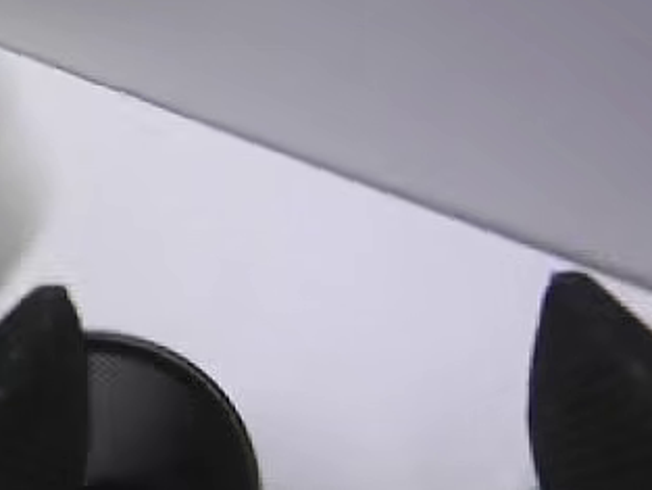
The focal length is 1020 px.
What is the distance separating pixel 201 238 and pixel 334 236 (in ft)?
0.150

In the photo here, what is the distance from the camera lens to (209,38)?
0.349 m

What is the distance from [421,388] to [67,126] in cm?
15.9

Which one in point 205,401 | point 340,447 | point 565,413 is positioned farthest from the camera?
point 340,447

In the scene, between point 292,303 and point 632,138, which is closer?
point 632,138

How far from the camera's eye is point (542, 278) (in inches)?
13.66

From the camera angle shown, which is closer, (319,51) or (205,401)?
(205,401)

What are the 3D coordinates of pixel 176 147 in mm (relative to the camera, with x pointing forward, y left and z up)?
(370, 55, 36)

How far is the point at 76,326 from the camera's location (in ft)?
0.374

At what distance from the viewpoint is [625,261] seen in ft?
1.115

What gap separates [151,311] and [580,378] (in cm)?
24.5

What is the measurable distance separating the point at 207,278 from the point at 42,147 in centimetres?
8.1

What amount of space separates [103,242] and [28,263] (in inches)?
0.99

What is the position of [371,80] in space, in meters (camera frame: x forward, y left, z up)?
(0.328, -0.015, 0.053)

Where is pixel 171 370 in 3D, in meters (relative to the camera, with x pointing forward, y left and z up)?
(0.220, 0.033, -0.026)

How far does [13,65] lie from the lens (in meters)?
0.385

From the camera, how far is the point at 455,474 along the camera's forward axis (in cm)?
31.3

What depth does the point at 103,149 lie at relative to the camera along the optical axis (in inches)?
14.45

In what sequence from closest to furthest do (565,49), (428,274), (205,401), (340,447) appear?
(205,401)
(565,49)
(340,447)
(428,274)

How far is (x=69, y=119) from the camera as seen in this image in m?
0.373

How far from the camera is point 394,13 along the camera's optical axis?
30.3 centimetres

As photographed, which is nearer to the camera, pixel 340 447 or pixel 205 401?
pixel 205 401

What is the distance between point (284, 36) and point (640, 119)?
0.116 metres
